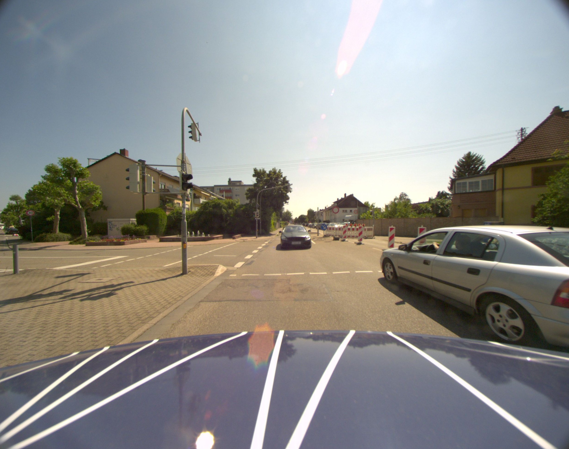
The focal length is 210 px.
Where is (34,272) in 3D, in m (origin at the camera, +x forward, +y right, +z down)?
(8.03, -9.78, 1.87)

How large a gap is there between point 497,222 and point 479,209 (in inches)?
83.4

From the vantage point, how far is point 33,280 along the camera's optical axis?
260 inches

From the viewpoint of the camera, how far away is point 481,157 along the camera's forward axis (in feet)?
140

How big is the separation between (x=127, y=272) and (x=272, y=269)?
213 inches

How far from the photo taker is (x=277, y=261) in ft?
30.7

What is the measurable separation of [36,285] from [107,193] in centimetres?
3125

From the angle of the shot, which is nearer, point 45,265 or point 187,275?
point 187,275

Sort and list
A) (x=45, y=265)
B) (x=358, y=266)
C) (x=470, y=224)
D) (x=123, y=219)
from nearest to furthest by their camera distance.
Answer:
(x=358, y=266) < (x=45, y=265) < (x=470, y=224) < (x=123, y=219)

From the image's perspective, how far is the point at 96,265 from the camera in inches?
369

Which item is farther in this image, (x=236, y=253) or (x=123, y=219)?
(x=123, y=219)

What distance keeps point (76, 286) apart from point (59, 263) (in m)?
6.42

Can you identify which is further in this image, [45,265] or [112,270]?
[45,265]

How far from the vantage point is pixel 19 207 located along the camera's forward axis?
4084cm

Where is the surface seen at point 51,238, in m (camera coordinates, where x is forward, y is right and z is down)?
(22.58, -25.58, 1.53)

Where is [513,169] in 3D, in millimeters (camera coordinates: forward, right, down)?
(18026, 19387, -4650)

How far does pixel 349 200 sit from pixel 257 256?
59731 mm

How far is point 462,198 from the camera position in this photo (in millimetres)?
20981

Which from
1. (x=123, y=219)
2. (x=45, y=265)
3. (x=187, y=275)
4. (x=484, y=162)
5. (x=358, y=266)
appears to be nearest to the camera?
(x=187, y=275)

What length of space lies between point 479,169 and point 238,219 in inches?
1898

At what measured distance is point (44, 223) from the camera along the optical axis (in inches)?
1095

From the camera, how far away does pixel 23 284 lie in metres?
6.26

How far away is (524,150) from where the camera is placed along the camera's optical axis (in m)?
18.3
